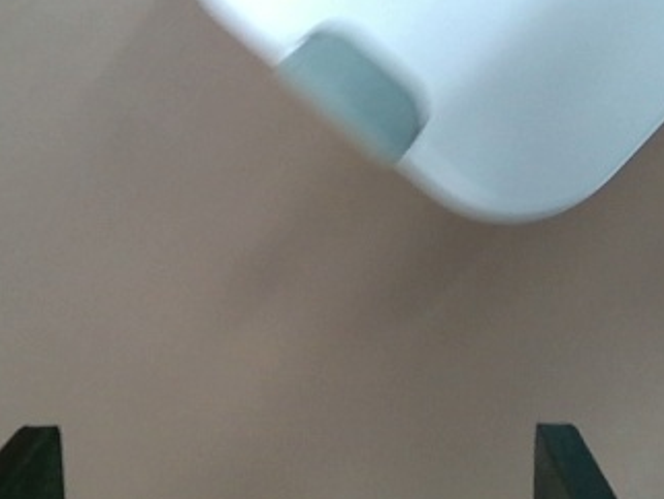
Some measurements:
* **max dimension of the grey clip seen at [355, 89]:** 62 mm
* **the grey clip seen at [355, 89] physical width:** 31 mm
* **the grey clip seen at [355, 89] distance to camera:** 332 mm
